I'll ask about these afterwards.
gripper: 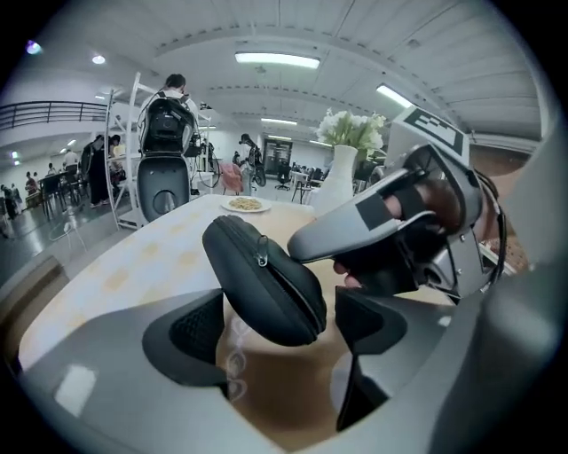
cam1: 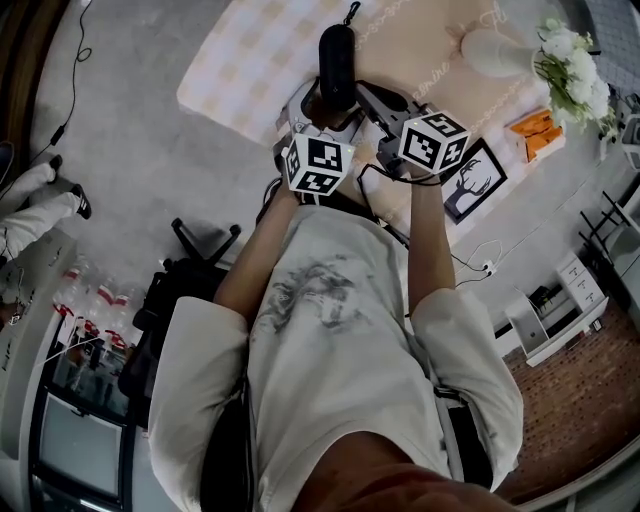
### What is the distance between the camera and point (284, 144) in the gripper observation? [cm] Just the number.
443.4

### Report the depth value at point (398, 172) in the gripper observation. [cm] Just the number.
6.8

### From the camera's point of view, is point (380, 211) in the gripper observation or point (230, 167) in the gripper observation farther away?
point (230, 167) in the gripper observation

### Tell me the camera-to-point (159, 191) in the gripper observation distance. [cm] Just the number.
66.6

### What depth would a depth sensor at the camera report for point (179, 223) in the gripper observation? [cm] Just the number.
24.2

